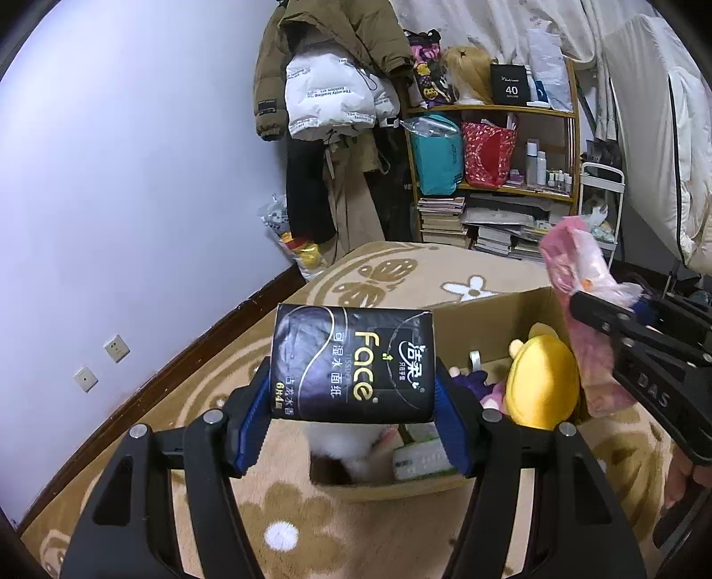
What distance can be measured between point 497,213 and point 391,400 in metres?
1.118

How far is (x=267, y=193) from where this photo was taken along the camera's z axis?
115.7cm

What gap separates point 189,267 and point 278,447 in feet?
3.068

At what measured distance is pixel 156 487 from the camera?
4.6 centimetres

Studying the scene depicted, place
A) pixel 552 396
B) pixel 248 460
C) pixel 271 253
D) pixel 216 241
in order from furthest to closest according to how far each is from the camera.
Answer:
pixel 271 253 > pixel 216 241 > pixel 552 396 > pixel 248 460

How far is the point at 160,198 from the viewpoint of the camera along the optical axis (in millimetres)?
788

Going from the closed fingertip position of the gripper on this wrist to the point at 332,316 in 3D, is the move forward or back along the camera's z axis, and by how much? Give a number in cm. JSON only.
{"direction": "back", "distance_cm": 2.7}

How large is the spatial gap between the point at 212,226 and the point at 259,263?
0.970ft

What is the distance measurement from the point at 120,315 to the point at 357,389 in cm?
107.9

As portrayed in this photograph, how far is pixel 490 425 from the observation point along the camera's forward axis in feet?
0.229

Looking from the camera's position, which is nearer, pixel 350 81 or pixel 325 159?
pixel 350 81

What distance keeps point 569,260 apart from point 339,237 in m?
1.086

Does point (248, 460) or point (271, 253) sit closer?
point (248, 460)

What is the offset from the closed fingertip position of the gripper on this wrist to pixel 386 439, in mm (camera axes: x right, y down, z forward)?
(25, 72, 44)

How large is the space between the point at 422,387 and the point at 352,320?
0.037 m

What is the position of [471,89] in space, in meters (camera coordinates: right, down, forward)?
(0.446, -0.749, 0.745)

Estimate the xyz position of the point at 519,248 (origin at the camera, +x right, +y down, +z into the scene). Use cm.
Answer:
(69.9, -17.6, 98.9)

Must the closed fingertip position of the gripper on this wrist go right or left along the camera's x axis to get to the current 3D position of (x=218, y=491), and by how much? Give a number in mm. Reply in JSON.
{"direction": "left", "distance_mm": 31}

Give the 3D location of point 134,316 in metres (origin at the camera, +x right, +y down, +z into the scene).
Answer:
(-0.821, 0.095, 0.793)

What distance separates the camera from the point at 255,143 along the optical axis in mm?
1035

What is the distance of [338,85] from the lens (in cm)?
66.7

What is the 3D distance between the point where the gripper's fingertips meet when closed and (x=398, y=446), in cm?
9.3

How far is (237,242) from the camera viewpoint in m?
1.104

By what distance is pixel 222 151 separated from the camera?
932 millimetres

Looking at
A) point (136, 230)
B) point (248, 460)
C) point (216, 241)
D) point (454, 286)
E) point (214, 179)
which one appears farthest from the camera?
point (216, 241)

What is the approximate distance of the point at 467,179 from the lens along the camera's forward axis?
36.73 inches

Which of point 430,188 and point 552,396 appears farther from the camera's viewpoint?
point 430,188
